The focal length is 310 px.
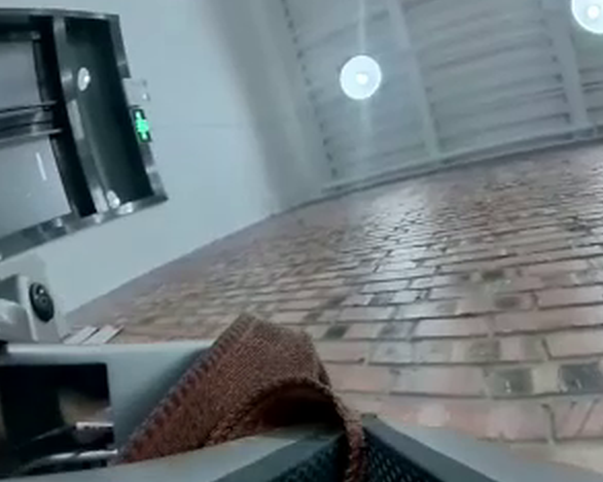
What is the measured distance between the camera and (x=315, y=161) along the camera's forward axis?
454.6 centimetres

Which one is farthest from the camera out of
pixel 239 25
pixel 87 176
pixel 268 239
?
pixel 239 25

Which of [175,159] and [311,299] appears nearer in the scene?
[311,299]

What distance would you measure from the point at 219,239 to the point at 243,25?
3168 mm

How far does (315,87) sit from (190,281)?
3.86 meters

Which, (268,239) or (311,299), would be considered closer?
(311,299)

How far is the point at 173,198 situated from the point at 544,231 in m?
3.03

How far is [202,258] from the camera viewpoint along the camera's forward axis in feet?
7.11

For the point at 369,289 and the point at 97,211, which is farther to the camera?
the point at 97,211

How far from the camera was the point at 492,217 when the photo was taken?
35.33 inches

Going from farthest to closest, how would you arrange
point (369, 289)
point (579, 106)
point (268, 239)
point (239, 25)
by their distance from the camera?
point (239, 25)
point (579, 106)
point (268, 239)
point (369, 289)

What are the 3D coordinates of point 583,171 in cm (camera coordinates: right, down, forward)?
(134.8, -36.6, 111.3)

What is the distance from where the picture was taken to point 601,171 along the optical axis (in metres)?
1.00

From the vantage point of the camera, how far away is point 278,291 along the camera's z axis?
2.938ft

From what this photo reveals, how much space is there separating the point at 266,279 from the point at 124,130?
2541mm

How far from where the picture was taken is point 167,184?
9.754 feet

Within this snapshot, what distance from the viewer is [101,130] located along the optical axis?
8.433ft

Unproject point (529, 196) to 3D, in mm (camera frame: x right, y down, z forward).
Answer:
(872, -186, 989)

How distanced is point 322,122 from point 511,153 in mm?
2699

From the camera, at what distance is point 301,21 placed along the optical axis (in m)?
4.19

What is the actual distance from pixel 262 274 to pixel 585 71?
170.58 inches

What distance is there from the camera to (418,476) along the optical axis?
6.6 cm

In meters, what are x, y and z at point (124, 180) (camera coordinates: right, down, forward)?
(-1.608, -0.551, 2.699)
